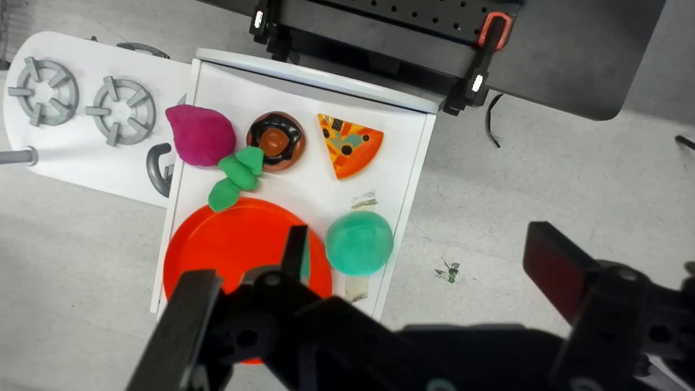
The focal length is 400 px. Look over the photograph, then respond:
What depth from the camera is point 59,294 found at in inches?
56.93

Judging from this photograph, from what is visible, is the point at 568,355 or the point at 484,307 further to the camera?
the point at 484,307

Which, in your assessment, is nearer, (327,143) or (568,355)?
(568,355)

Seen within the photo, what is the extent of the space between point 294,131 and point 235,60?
0.276 feet

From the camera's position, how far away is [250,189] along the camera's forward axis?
41.5cm

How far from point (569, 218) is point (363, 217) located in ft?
3.463

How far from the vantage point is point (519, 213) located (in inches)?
48.20

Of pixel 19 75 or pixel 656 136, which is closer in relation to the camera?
pixel 19 75

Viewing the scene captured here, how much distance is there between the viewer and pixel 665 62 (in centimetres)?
111.1

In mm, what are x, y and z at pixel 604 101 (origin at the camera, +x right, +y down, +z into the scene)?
(311, -113, 481)

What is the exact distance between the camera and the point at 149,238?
1381 mm

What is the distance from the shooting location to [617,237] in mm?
1204

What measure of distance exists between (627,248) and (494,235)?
394 millimetres

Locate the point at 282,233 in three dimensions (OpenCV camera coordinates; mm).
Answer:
(-69, 41, 429)

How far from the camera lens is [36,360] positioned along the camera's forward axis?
1503mm

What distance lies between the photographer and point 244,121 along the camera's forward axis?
419mm

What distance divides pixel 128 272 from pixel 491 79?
4.538ft

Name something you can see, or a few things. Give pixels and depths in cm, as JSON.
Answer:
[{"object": "magenta toy", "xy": [201, 135], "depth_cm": 38.1}, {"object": "pizza slice", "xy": [352, 144], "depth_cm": 39.7}, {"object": "orange plate", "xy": [247, 233], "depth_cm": 43.4}, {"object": "toy donut", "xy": [276, 140], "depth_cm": 39.4}, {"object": "smooth teal-green ball", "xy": [359, 242], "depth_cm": 36.9}]
